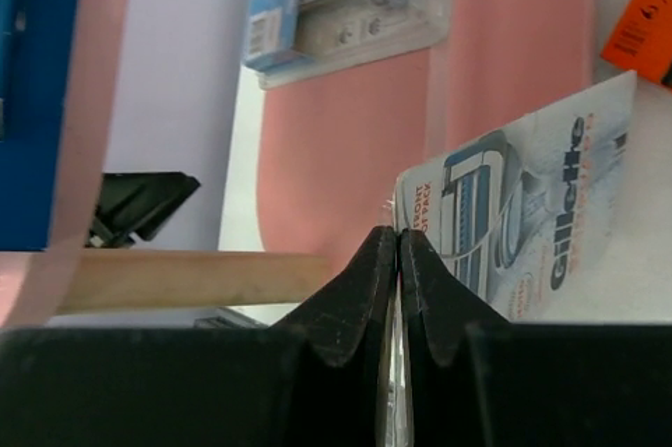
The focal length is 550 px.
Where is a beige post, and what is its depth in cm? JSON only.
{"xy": [115, 280], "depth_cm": 24.6}
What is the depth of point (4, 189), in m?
0.152
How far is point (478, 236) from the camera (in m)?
0.172
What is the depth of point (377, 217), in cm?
30.5
